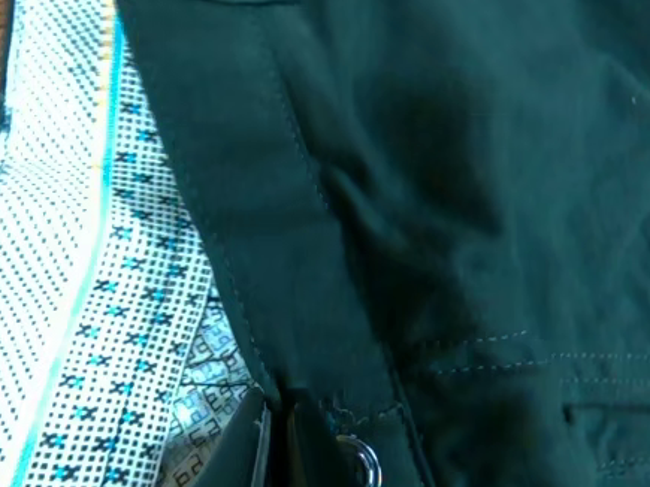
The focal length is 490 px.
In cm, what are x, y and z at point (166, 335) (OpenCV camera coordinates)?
(-3.1, 1.8, 9.3)

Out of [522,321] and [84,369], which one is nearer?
[84,369]

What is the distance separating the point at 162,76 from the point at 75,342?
0.060m

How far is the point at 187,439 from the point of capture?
8.9cm

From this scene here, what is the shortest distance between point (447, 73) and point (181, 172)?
3.04 inches

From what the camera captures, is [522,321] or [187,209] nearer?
[187,209]

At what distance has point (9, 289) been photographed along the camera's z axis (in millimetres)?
84

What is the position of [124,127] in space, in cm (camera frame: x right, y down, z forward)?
(-4.2, -2.4, 9.9)

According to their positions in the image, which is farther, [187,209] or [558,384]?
[558,384]

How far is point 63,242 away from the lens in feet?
0.292

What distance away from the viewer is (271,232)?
0.109 meters

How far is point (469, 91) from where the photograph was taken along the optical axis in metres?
0.134

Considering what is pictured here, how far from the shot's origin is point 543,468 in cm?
12.0

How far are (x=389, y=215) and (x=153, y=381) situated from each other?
66mm

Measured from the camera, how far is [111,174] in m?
0.096

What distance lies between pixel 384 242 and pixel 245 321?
0.040 m

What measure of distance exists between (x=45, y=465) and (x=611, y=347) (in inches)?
5.58

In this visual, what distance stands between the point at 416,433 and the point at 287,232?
2.14 inches

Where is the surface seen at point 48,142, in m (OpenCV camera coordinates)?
(-0.055, -0.020, 0.092)

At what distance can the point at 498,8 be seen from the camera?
150 millimetres

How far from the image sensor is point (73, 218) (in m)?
0.091
